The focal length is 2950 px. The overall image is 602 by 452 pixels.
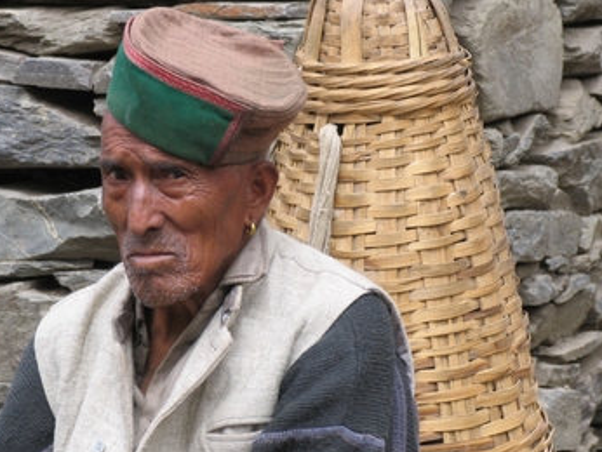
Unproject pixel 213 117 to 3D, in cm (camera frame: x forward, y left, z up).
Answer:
(379, 11, 14)

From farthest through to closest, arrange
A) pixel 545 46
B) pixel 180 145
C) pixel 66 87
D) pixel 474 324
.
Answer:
1. pixel 545 46
2. pixel 66 87
3. pixel 474 324
4. pixel 180 145

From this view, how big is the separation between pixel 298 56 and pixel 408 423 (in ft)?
4.85

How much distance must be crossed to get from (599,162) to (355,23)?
12.6 ft

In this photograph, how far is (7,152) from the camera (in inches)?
270

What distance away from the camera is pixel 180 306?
13.6 feet

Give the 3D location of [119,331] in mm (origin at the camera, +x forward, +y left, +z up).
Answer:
(4141, 255, -148)

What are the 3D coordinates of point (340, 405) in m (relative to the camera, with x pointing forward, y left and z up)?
(3.80, -0.05, -0.23)

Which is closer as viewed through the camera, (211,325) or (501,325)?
(211,325)

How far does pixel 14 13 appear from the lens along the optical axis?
6.76m

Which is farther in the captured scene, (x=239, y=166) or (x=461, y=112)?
(x=461, y=112)

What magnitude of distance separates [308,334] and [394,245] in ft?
4.07

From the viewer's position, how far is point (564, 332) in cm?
891

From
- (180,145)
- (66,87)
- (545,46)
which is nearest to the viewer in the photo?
(180,145)

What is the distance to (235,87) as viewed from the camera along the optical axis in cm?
382

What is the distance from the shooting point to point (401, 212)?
515 cm

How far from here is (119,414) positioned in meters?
4.04

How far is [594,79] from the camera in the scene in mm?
8996

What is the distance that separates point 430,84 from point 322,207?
0.94 feet

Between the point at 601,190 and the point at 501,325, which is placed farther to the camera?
the point at 601,190

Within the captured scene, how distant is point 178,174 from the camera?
3.87 metres

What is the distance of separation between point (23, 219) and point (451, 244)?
1.92 metres

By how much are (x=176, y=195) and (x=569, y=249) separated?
16.1 feet
